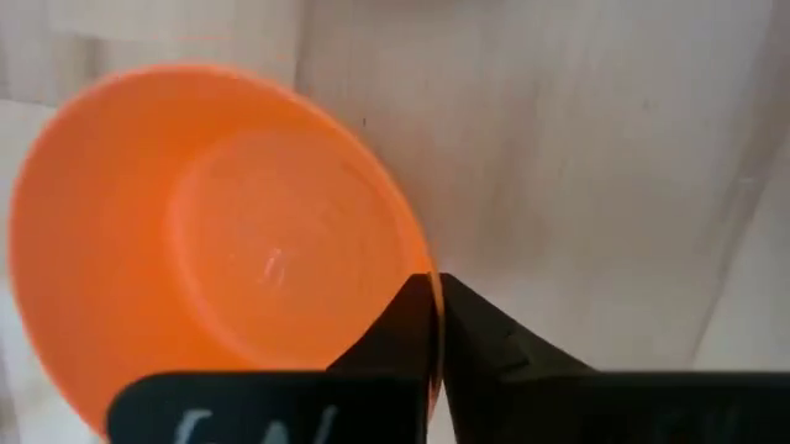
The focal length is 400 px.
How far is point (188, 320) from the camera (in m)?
0.14
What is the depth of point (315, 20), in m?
0.12
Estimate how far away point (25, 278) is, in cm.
10.9
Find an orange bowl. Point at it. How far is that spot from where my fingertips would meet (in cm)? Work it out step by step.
Where the fingertips would meet: at (435, 295), depth ≈ 11.0 cm
Orange bowl: at (217, 242), depth ≈ 13.7 cm
Ahead = object depth - fingertip depth = 13.7 - 11.0 = 2.7 cm
Right of the fingertips ≈ -7.2 cm
Down from the fingertips ≈ -1.3 cm
Straight-line distance = sqrt(ahead^2 + right^2 + down^2) = sqrt(2.7^2 + (-7.2)^2 + (-1.3)^2) = 7.8 cm
